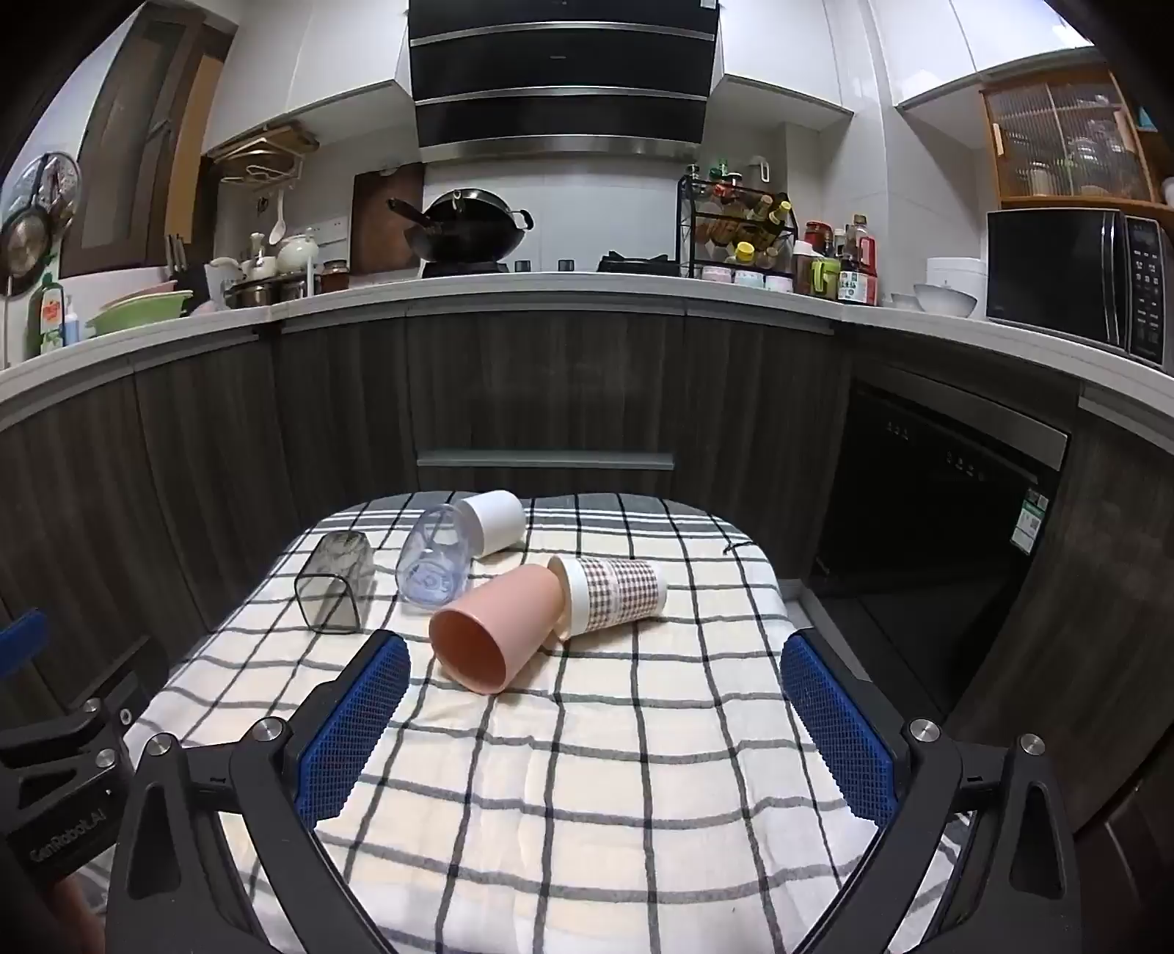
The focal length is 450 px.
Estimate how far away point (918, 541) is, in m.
0.676
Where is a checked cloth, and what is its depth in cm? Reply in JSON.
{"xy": [642, 796], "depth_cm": 24.0}
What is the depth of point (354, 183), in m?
1.113
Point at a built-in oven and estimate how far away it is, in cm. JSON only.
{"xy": [943, 492], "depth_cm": 60.2}
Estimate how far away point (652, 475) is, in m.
1.018
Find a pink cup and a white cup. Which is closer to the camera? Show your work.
Pink cup: pixel (491, 610), depth ≈ 30.7 cm
White cup: pixel (491, 518), depth ≈ 47.7 cm
Compare the depths: 30.7 < 47.7
Closer to the camera: pink cup
